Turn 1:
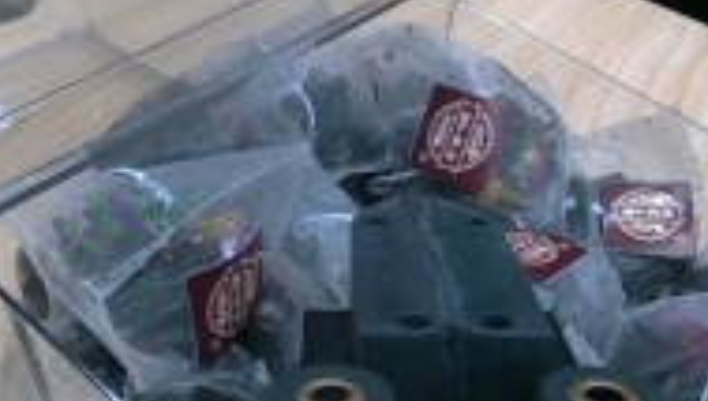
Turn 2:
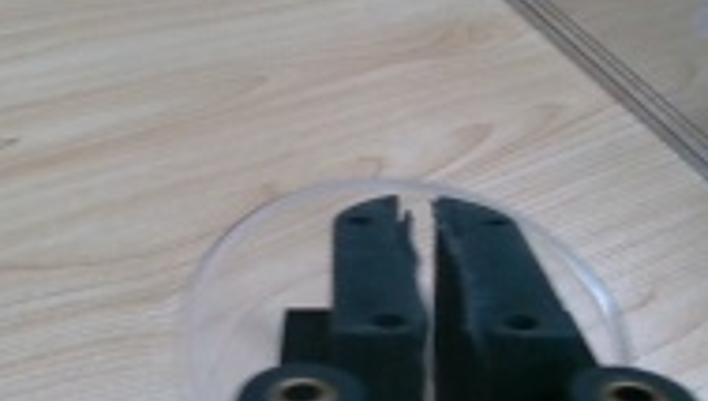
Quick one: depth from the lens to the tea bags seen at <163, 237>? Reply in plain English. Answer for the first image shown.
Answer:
From the lens, the tea bags seen at <163, 237> are about 137 millimeters away.
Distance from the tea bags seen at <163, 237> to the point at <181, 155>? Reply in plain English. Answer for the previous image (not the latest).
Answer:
The tea bags seen at <163, 237> lie at a distance from the point at <181, 155> of about 26 millimeters.
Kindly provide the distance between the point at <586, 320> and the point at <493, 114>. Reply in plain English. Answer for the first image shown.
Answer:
A string stretched from the point at <586, 320> to the point at <493, 114> would measure 56 millimeters.
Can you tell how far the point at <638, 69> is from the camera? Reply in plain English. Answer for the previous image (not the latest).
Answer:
From where the picture was taken, the point at <638, 69> is about 402 millimeters away.
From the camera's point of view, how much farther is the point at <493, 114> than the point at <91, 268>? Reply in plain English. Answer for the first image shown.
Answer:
Compared with the point at <91, 268>, the point at <493, 114> is farther from the lens by 46 millimeters.
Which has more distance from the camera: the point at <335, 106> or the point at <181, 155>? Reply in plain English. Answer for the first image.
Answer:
Between the point at <181, 155> and the point at <335, 106>, the more distant from the lens is the point at <335, 106>.
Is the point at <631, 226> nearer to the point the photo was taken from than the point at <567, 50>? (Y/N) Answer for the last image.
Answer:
Y.
